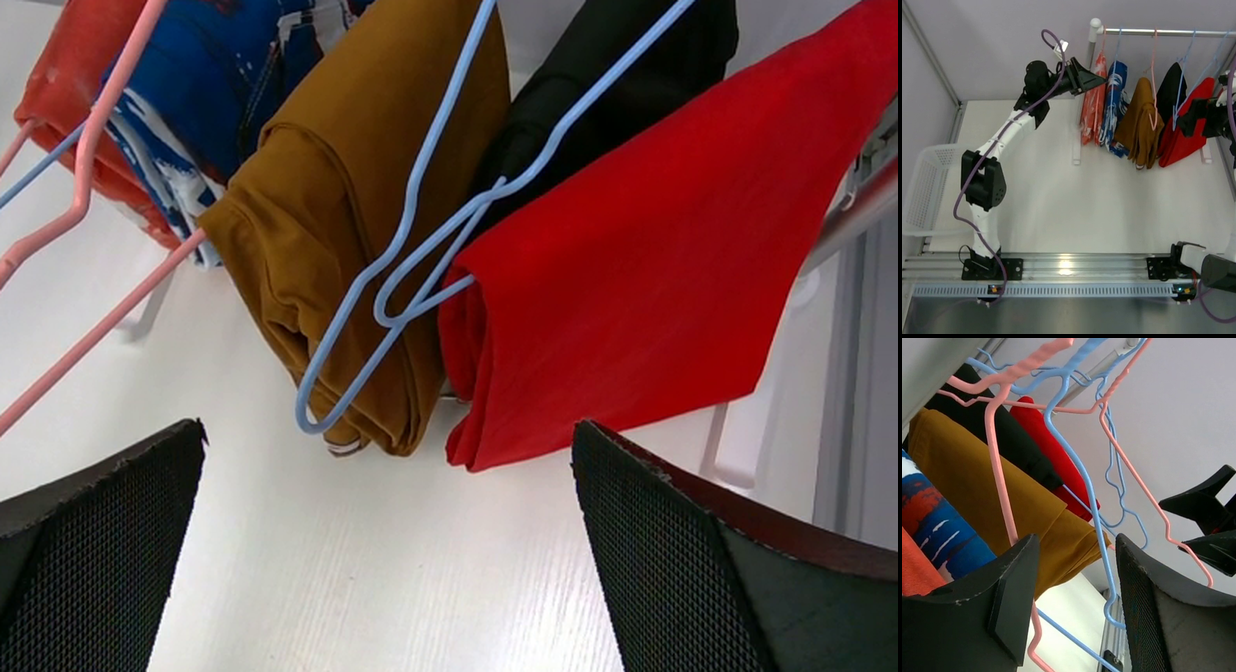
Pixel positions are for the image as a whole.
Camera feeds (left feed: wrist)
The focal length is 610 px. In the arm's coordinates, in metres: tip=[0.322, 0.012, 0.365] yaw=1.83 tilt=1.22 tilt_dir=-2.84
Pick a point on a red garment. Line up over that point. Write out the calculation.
Red garment: pixel (648, 248)
Where the gripper would land: (435, 521)
Gap right in the image: about 0.104 m
Gap up in the image: about 0.098 m
Image right, in the arm's axes = (cos(yaw), sin(yaw)) = (cos(1.83), sin(1.83)) = (-0.256, 0.967)
Image up, in the arm's axes = (-sin(yaw), cos(yaw)) = (-0.967, -0.256)
Move = gap right * image right + gap up * image up = 0.104 * (-0.256, 0.967) + 0.098 * (-0.967, -0.256) = (-0.121, 0.075) m
New position = tip + move = (0.322, 0.012) + (-0.121, 0.075) = (0.201, 0.087) m
Length of the move = sqrt((-0.121)^2 + 0.075^2) = 0.142 m
Already lined up (within 0.02 m)? 0.142 >= 0.02, so no
